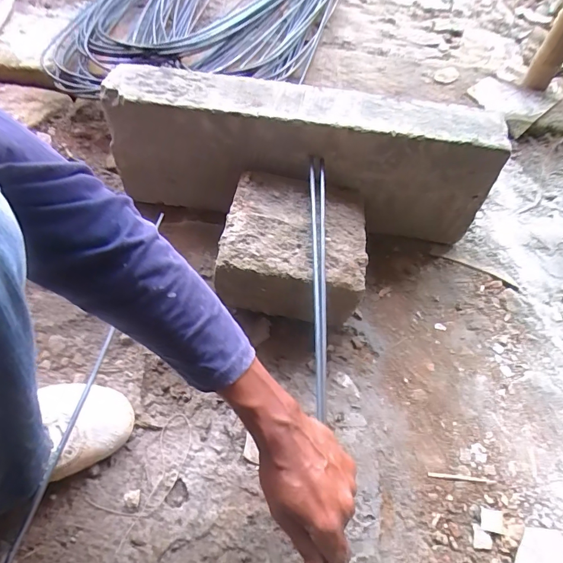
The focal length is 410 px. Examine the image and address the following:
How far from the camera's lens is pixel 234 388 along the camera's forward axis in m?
0.369

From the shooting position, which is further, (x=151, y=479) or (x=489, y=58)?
(x=489, y=58)

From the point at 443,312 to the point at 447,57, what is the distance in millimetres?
918

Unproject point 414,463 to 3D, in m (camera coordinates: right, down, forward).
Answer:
(0.168, 0.229, 0.518)

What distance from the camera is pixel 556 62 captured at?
3.028 feet

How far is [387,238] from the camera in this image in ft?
2.317

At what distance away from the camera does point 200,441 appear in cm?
55.1

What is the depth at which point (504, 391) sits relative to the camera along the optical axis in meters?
0.575

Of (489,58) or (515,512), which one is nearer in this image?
(515,512)

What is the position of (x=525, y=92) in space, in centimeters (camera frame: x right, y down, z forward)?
(57.3, -44.4, 96.3)

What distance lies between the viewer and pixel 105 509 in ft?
1.615

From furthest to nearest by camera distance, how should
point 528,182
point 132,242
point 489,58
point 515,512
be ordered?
1. point 489,58
2. point 528,182
3. point 515,512
4. point 132,242

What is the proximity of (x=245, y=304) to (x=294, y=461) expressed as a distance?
25.7 cm

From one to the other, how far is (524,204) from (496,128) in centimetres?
28.3

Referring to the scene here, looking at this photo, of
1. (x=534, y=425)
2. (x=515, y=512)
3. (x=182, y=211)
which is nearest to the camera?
(x=515, y=512)

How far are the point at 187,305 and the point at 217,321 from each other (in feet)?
0.108

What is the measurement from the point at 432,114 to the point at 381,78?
1.579 ft

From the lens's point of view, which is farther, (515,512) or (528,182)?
(528,182)

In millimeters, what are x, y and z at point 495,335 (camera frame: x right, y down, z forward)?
(325, 82, 623)

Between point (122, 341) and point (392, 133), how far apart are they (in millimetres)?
498

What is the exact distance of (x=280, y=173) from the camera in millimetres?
643

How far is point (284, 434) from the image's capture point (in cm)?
38.5

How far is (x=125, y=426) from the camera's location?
51.9cm
